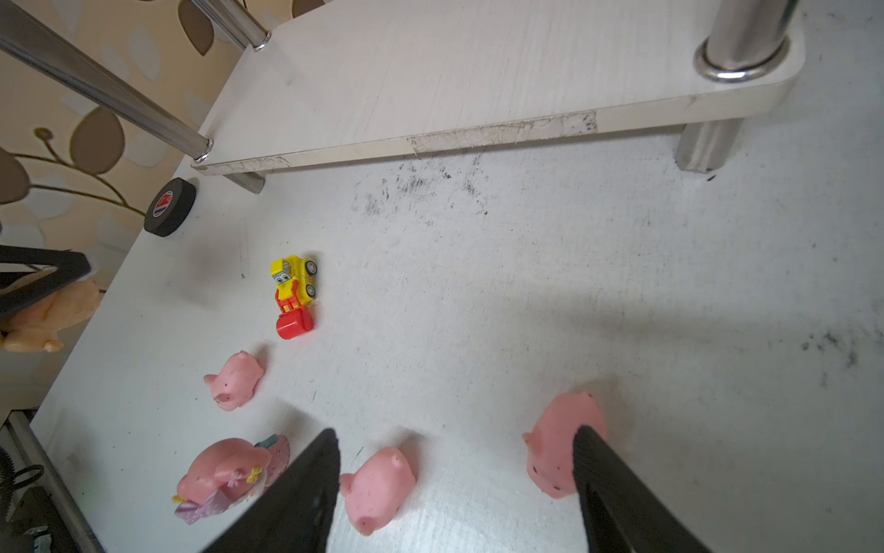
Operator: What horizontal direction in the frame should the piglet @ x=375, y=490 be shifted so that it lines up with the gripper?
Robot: Right.
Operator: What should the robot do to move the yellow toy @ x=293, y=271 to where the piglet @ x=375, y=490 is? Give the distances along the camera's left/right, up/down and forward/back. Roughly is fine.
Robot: Right 97mm; down 119mm; back 97mm.
